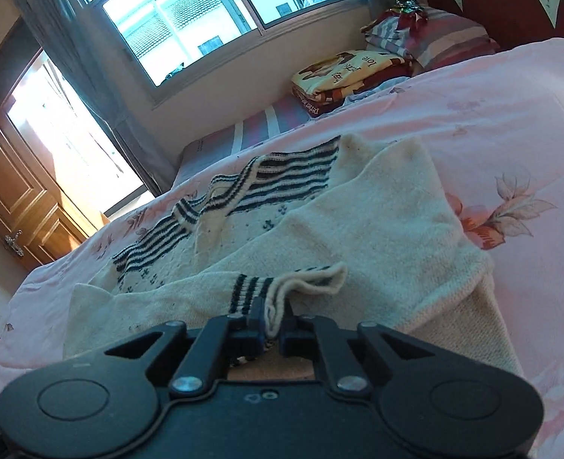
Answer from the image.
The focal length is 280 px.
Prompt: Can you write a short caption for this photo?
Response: A black gripper pinches a pale garment with dark stripes on a floral-covered bed.

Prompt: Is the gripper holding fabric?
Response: Yes, a fold of the pale fabric is pinched between its jaws.

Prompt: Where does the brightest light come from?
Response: The brightest light comes through the windows in the background.

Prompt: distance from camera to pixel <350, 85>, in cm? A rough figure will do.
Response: 103 cm

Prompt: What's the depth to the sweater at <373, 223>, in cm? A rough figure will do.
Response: 19 cm

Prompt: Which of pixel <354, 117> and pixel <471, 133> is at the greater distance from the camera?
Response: pixel <354, 117>

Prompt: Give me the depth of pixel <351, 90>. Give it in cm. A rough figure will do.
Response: 103 cm

